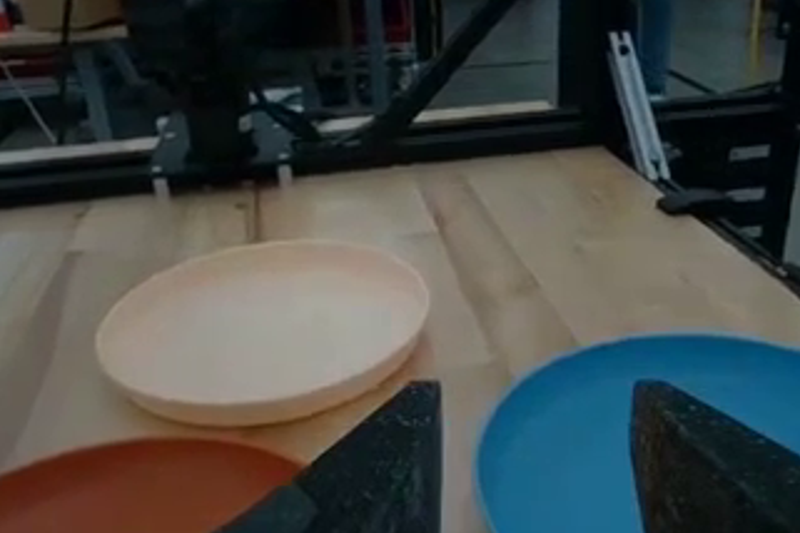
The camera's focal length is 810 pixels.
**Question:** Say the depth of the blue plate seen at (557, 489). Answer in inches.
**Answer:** 13.4 inches

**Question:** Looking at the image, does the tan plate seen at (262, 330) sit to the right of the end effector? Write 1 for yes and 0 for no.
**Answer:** 0

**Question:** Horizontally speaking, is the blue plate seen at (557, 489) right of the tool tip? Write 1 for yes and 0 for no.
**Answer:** 1

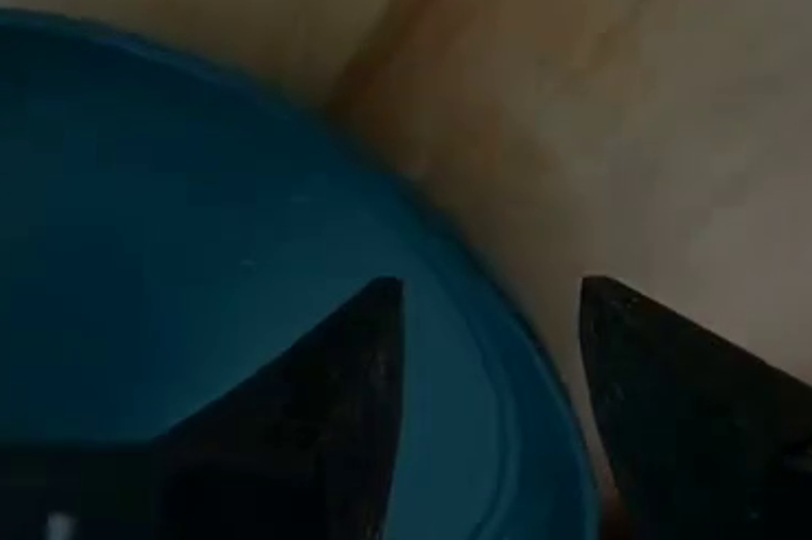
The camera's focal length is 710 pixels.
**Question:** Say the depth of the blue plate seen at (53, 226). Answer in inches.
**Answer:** 5.9 inches

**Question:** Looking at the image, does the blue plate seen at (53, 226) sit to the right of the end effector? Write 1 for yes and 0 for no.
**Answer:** 0

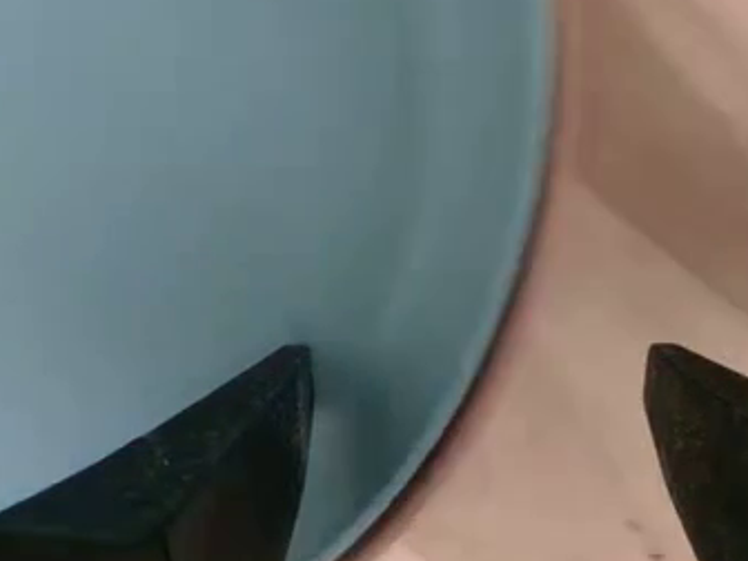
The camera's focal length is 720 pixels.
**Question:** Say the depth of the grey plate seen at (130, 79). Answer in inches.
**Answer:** 4.5 inches

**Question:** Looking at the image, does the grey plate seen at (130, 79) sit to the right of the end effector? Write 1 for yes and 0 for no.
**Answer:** 0

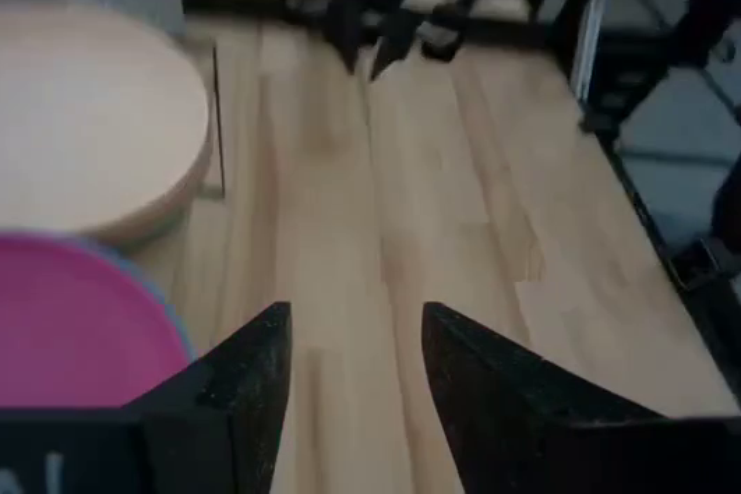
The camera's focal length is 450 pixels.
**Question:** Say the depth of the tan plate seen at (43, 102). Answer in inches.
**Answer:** 10.7 inches

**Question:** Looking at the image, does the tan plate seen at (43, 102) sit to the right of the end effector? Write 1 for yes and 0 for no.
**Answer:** 0

